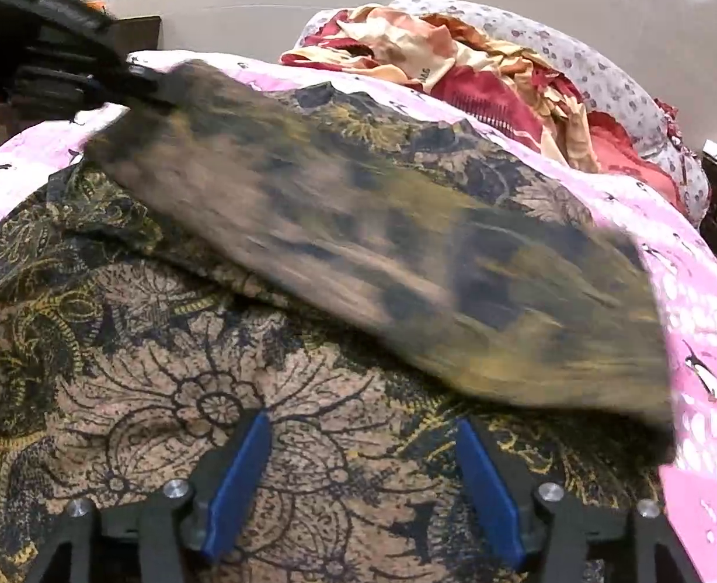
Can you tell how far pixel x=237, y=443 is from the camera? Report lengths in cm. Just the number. 8.6
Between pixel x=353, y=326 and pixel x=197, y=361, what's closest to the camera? pixel x=197, y=361
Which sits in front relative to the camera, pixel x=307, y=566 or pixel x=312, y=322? pixel x=307, y=566
